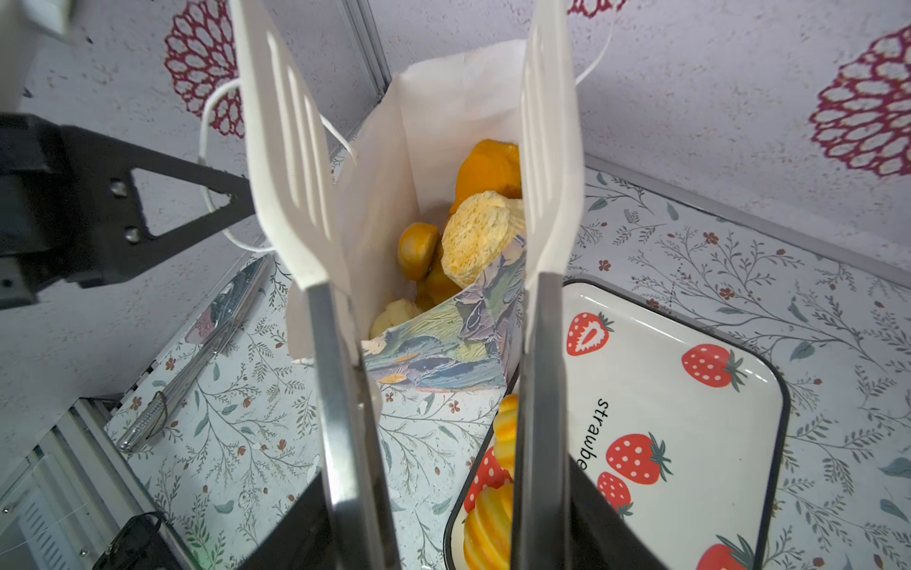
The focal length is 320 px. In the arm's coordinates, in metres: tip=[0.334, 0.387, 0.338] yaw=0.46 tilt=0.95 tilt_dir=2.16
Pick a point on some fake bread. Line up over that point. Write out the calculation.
Fake bread: at (480, 232)
Going straight down, the gripper lands at: (496, 451)
Error right in the image ≈ 0.006 m (measured parallel to the ground, though from here the point appears left of the landing spot)
Error up in the image ≈ 0.149 m
Image right, in the arm's axes = (cos(yaw), sin(yaw)) = (cos(0.46), sin(0.46)) = (0.896, 0.444)
Image up, in the arm's axes = (-sin(yaw), cos(yaw)) = (-0.444, 0.896)
Move = error right × image right + error up × image up = 0.006 × (0.896, 0.444) + 0.149 × (-0.444, 0.896) = (-0.061, 0.136) m
Goal = tip + move = (0.334, 0.387) + (-0.061, 0.136) = (0.273, 0.523) m
Distance to move = √((-0.061)² + 0.136²) = 0.149 m
Lined up already (within 0.02 m)? 0.149 ≥ 0.02, so no
